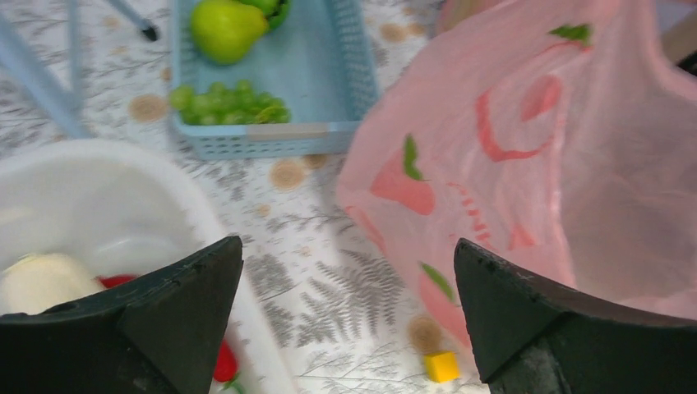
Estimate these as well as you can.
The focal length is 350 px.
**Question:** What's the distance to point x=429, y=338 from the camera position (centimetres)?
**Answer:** Point x=429, y=338 sits about 38.3 cm away.

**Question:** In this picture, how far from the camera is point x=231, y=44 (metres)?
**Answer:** Depth: 0.400 m.

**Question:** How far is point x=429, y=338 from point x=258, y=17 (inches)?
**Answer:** About 16.2 in.

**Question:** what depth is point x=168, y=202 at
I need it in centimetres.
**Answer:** Close to 25.0 cm.

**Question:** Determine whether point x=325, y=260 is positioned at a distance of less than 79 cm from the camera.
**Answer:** yes

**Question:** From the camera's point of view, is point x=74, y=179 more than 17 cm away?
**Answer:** yes

